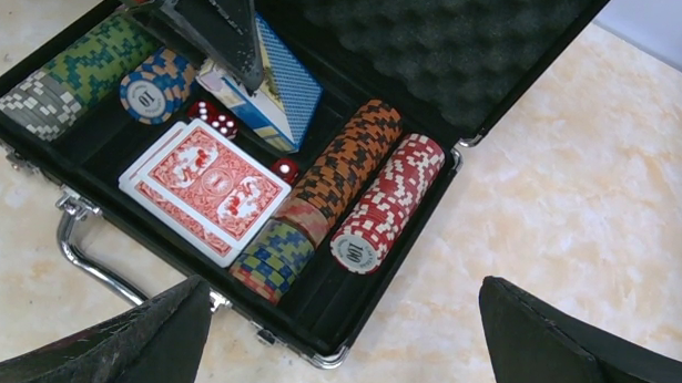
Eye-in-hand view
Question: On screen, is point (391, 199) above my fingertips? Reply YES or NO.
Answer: YES

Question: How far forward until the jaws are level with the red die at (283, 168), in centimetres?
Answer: 18.1

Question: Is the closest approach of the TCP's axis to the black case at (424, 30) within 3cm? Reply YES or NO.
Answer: NO

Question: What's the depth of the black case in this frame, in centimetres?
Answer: 35.9

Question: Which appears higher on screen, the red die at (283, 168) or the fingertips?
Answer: the red die at (283, 168)

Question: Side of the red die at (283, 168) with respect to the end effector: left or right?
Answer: left

